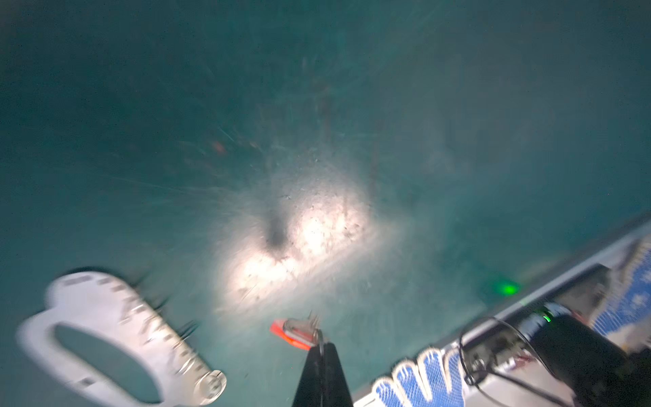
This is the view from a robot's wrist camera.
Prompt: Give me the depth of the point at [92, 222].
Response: 13.4 cm.

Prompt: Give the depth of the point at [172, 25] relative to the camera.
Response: 11.0 cm.

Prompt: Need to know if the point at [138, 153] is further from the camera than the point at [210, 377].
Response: No.

